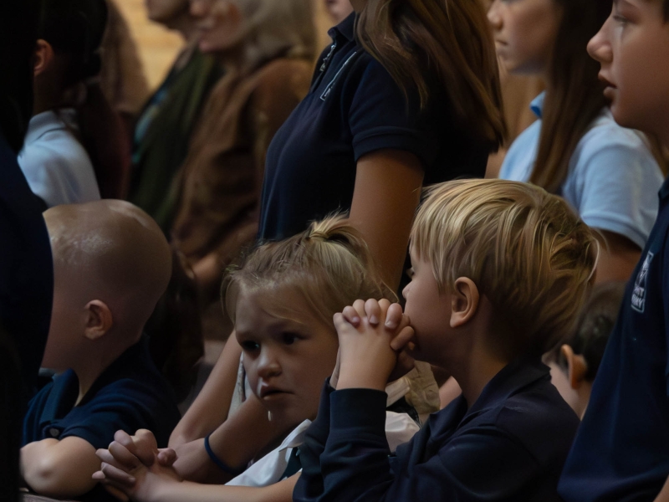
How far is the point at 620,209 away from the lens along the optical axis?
481 cm

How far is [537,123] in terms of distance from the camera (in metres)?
5.87

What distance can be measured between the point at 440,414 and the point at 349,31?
104 cm

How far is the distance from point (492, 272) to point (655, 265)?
0.55 metres

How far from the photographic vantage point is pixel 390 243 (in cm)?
375

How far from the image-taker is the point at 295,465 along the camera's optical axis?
11.8ft

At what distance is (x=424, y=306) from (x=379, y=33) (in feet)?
2.57

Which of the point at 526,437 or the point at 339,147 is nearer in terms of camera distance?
the point at 526,437

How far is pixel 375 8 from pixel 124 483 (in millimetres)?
940

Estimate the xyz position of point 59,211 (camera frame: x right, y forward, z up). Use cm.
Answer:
(-62, 480, 9)

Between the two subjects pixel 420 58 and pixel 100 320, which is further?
pixel 100 320

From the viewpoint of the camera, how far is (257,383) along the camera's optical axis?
360 cm

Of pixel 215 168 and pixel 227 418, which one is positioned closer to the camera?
pixel 227 418

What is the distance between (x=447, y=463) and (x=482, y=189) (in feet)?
1.64

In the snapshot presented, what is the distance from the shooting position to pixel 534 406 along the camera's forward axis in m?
2.92

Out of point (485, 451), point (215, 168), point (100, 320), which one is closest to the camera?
point (485, 451)

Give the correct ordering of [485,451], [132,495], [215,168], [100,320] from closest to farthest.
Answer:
[485,451] < [132,495] < [100,320] < [215,168]

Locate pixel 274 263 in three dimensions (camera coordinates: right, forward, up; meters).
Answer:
(-0.11, 3.75, -0.02)

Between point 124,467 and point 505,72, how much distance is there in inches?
135

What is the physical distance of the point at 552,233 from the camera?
310 cm

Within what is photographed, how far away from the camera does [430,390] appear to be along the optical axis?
12.8 ft

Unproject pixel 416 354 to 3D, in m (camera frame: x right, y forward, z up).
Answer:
(0.12, 3.18, -0.15)

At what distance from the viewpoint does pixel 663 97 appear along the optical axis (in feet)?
8.74
